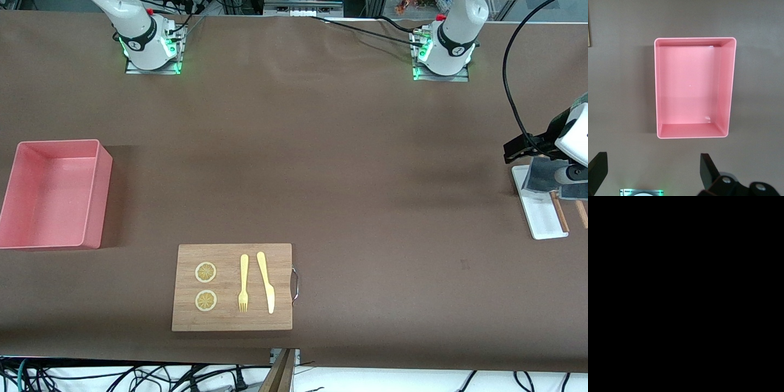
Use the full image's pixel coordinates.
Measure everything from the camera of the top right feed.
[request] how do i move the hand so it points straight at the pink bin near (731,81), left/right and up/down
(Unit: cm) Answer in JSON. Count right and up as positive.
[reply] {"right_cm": 21.7, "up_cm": 7.3}
